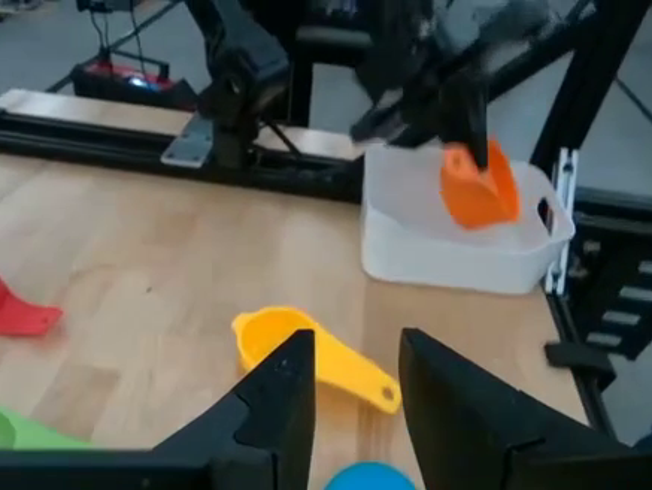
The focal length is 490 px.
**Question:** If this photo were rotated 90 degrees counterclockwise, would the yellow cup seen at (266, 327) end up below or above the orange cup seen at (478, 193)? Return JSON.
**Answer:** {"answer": "below"}

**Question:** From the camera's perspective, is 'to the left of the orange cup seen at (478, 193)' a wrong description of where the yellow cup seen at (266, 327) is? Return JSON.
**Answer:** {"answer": "no"}

